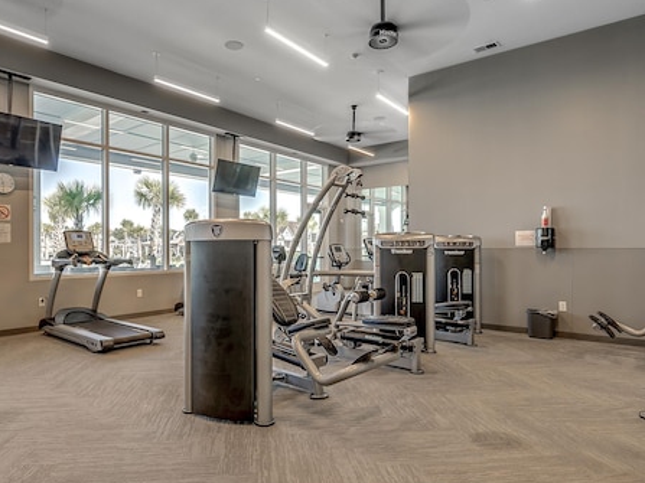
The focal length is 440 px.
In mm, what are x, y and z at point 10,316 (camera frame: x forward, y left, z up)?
(5805, 4261, -1021)

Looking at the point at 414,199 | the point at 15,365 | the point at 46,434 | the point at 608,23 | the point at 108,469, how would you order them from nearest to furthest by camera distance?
1. the point at 108,469
2. the point at 46,434
3. the point at 15,365
4. the point at 608,23
5. the point at 414,199

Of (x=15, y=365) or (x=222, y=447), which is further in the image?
(x=15, y=365)

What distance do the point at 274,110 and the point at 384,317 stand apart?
19.6 feet

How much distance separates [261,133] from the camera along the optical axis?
967 cm

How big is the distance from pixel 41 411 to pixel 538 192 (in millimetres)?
6301

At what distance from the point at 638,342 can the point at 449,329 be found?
87.9 inches

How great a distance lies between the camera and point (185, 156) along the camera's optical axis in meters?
8.37

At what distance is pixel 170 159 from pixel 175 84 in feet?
7.83

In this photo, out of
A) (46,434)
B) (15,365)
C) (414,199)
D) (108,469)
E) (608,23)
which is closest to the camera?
(108,469)

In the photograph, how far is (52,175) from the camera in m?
6.38

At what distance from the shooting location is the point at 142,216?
769 cm

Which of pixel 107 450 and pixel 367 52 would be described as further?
pixel 367 52

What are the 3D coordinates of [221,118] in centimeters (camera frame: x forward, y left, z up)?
(865, 204, 247)

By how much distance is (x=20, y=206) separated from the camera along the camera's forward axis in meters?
5.99

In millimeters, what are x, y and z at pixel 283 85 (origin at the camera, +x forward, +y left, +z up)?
(7670, 700, 2761)

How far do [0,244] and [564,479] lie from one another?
6.64m

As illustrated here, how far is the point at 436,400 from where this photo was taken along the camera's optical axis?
3578 mm

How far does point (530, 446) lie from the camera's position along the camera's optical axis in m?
2.77

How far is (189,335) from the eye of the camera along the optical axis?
10.2 feet

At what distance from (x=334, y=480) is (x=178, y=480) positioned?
2.65 ft

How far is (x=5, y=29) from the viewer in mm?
3893

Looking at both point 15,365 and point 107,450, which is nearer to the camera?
point 107,450
